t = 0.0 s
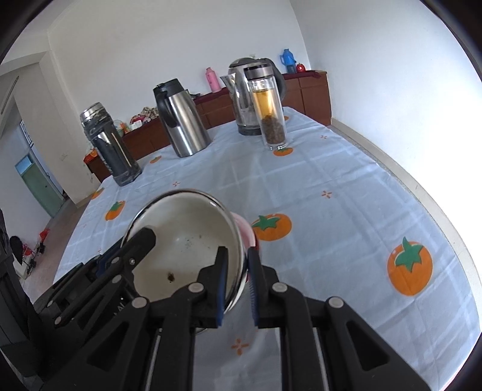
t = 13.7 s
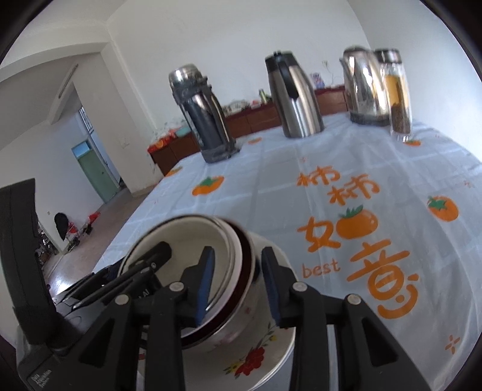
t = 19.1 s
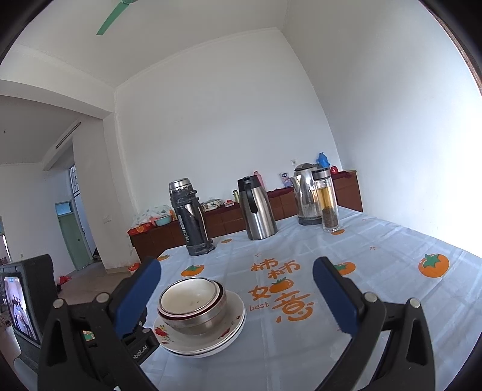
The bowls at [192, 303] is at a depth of 31 centimeters.
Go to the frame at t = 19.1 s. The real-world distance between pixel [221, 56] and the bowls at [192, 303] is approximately 362 centimeters.
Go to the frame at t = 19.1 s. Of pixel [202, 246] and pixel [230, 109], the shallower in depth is pixel [202, 246].
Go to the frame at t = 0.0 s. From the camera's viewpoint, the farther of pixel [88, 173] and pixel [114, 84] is pixel [88, 173].
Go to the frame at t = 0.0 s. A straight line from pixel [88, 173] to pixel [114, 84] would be 170 centimeters long.
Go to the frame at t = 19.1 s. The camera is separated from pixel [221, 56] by 251 centimeters.
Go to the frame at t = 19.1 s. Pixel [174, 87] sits 267 centimeters from the camera.
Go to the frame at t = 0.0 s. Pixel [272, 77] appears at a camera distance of 33 centimeters.
